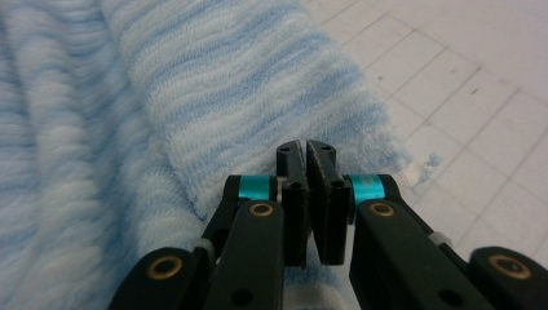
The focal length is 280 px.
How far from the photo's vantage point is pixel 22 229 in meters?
0.110

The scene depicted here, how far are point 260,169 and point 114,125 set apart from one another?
0.214 feet

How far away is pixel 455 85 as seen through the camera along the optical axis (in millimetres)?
136

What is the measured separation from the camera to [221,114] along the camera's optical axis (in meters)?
0.107

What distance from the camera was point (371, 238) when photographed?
61mm

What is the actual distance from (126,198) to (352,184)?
0.247ft

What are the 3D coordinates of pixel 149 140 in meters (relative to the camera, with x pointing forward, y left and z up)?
(0.106, 0.047, 0.005)

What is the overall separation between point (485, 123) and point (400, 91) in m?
0.039

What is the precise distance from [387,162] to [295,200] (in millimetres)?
40

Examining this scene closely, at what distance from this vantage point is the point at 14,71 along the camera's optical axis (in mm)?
146

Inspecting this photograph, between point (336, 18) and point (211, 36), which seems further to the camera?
point (336, 18)

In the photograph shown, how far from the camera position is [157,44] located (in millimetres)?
128

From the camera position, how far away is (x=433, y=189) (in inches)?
4.41

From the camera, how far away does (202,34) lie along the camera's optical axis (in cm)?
13.0

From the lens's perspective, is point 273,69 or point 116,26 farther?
point 116,26

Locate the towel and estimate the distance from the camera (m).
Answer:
(238,84), 0.117 m

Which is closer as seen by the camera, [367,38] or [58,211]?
[58,211]

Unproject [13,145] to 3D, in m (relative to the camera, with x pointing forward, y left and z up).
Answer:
(0.126, 0.118, 0.004)
